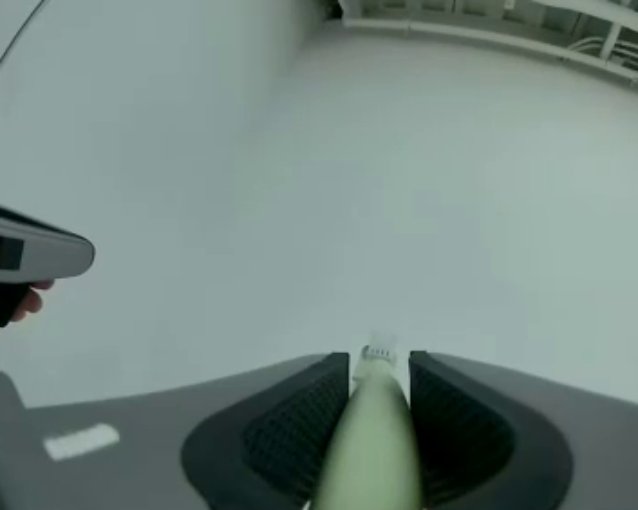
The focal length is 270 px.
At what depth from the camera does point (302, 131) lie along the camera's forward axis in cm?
101.1

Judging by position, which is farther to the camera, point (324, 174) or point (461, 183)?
point (324, 174)

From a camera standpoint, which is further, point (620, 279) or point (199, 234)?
point (199, 234)

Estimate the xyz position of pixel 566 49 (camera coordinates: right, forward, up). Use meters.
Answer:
(1.081, 0.695, 0.918)

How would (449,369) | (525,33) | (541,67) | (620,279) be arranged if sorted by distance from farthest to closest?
(525,33)
(541,67)
(620,279)
(449,369)

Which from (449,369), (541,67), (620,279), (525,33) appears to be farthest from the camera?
(525,33)

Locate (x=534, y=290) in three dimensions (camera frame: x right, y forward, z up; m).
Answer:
(0.577, 0.604, -0.115)

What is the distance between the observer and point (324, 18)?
1279mm

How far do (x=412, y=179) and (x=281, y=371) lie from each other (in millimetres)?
828

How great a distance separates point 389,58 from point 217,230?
105.3 cm

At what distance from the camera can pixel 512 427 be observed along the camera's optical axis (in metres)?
0.050

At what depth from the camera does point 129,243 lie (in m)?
0.764

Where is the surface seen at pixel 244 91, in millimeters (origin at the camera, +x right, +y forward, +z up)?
(-325, 1000, 647)

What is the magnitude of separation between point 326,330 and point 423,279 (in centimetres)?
30.1

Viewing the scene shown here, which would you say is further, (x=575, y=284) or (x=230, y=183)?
(x=230, y=183)

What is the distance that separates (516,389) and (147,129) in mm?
941

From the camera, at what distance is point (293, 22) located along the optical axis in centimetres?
108.2

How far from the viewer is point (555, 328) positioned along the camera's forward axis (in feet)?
1.827

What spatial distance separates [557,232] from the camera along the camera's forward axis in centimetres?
61.9

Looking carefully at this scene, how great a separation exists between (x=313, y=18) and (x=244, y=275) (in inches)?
54.93

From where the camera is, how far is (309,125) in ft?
3.308

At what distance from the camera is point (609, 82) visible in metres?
0.669

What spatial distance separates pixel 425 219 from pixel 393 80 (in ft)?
2.216
